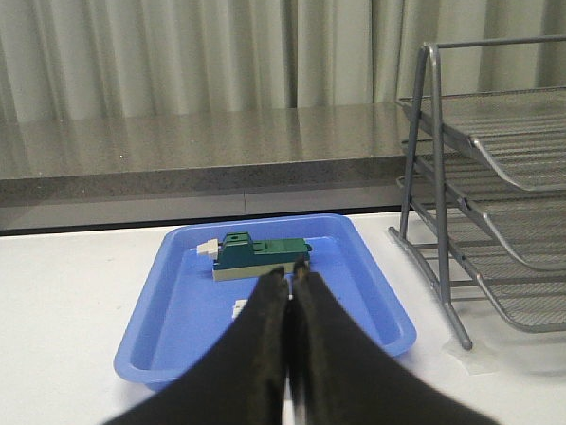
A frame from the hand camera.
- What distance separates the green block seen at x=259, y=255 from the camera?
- About 56.9 cm.
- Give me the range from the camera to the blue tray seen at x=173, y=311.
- The blue tray seen at x=173, y=311 sits about 51.5 cm away.
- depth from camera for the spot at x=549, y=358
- I'd estimate 41.4 cm.
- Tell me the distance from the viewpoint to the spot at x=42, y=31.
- 127.2 cm, roughly.
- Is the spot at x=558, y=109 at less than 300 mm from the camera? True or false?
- false
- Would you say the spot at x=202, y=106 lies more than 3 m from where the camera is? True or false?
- false
